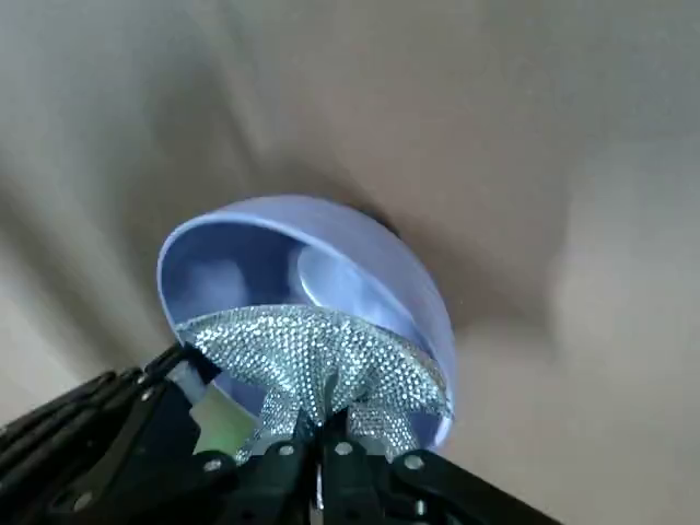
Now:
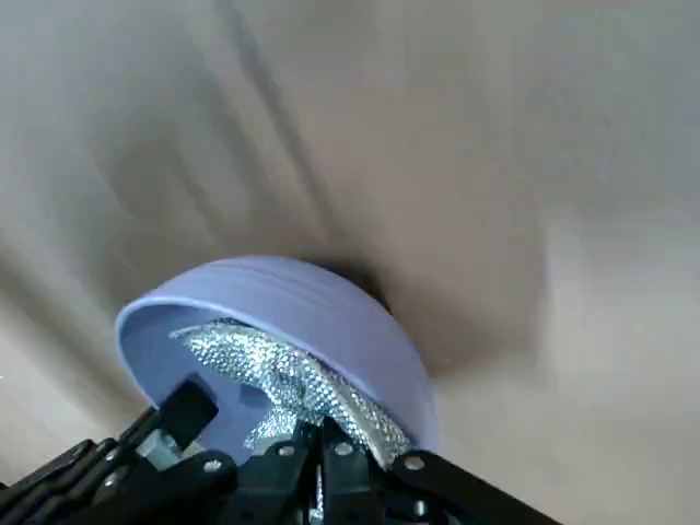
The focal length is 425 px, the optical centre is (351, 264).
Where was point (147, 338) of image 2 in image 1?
[179, 265]
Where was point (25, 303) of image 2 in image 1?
[34, 251]
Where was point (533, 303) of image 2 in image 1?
[548, 252]
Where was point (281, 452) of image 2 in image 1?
on the gripper
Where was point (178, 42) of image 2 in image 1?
out of view
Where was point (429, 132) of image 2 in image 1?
[470, 77]
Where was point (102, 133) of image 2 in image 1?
[146, 69]
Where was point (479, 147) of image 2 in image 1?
[515, 92]
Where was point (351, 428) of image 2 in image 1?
moved
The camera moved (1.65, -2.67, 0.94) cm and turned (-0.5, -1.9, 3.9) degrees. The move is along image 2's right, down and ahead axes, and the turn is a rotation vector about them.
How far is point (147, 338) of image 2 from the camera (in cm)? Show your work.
Match in image 1: (179, 265)
Lens distortion: small
Corrected for the turn = (179, 265) rotated by (0.5, 1.9, -3.9) degrees = (196, 272)
Disparity in y = 272 − 338 = -66 px
Pixels from centre = 272 − 264 = 8 px
Depth = (focal length × move down − pixels from centre × move ahead) ÷ disparity = (425 × (-2.67) − 8 × 0.94) ÷ (-66) = (-1134.75 − 7.52) ÷ (-66) = -1142.27 ÷ (-66) = 17.3 cm
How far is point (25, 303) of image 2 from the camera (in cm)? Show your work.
Match in image 1: (34, 251)
Lens distortion: small
Corrected for the turn = (34, 251) rotated by (0.5, 1.9, -3.9) degrees = (55, 268)
Disparity in y = 268 − 303 = -35 px
Pixels from centre = 268 − 264 = 4 px
Depth = (focal length × move down − pixels from centre × move ahead) ÷ disparity = (425 × (-2.67) − 4 × 0.94) ÷ (-35) = (-1134.75 − 3.76) ÷ (-35) = -1138.51 ÷ (-35) = 32.5 cm
